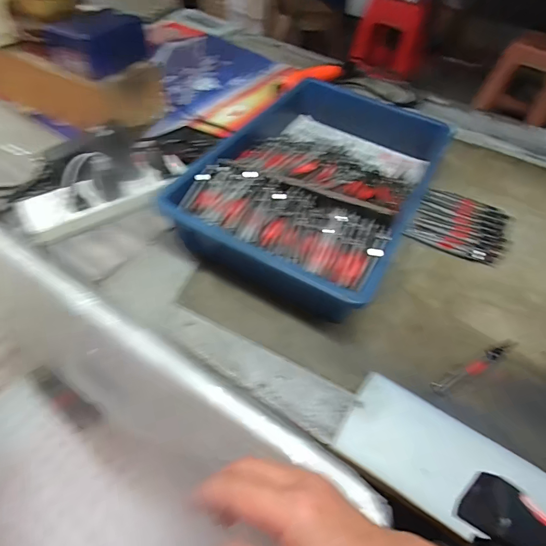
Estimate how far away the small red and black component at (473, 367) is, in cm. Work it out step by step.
Edge pixels: (434, 392), (514, 343)
Actual span ≈ 10.9 cm
Span in pixels = √((514 - 434)² + (392 - 343)²) = 94 px
Focal length ≈ 350 px
Depth = focal length × actual span / span in pixels = 350 × 10.9 / 94 = 40.6 cm
